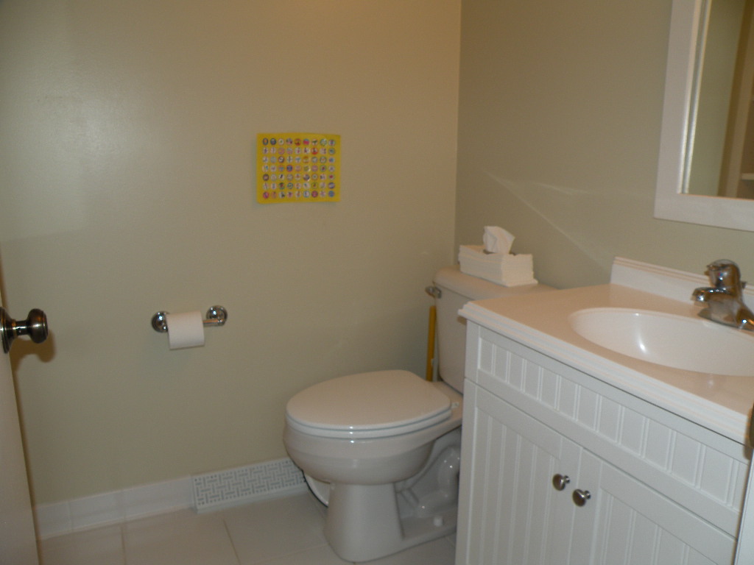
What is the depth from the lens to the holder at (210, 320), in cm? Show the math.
Edges: (150, 323), (227, 315)
Actual span parallel to the image plane ≈ 24.4 cm
Span in pixels = √((227 − 150)² + (323 − 315)²) = 77 px
Focal length ≈ 590 px
Depth = focal length × actual span / span in pixels = 590 × 24.4 / 77 = 187.0 cm
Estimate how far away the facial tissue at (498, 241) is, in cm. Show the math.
Edges: (482, 239), (514, 239)
Actual span parallel to the image plane ≈ 9.9 cm
Span in pixels = 514 − 482 = 32 px
Depth = focal length × actual span / span in pixels = 590 × 9.9 / 32 = 182.5 cm
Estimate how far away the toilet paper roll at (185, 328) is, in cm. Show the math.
Edges: (167, 331), (204, 331)
Actual span parallel to the image plane ≈ 11.6 cm
Span in pixels = 204 − 167 = 37 px
Depth = focal length × actual span / span in pixels = 590 × 11.6 / 37 = 185.0 cm
